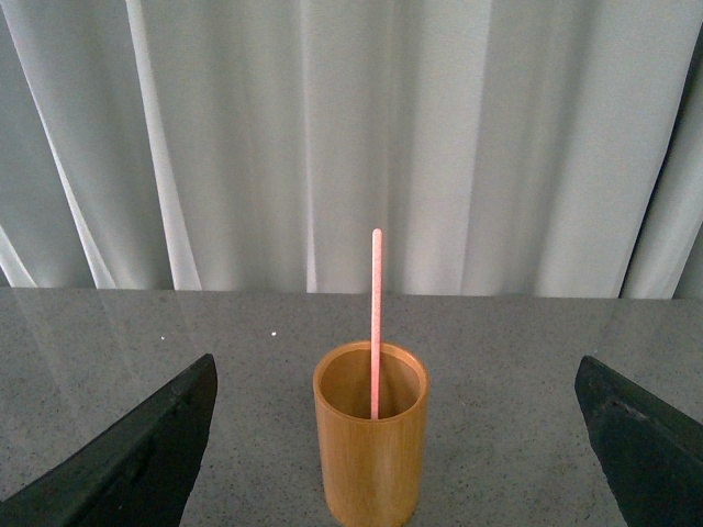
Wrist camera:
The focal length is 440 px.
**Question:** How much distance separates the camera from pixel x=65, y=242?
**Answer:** approx. 65.2 cm

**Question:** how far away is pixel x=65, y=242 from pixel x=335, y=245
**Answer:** approx. 41.1 cm

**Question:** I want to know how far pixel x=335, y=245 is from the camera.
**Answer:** approx. 61.1 cm

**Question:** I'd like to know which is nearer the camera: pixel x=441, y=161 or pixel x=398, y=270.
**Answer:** pixel x=441, y=161

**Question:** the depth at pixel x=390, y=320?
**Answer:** approx. 59.4 cm

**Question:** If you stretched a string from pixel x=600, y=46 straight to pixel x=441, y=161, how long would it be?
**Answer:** approx. 20.8 cm

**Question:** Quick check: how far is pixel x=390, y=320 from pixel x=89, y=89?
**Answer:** approx. 47.4 cm

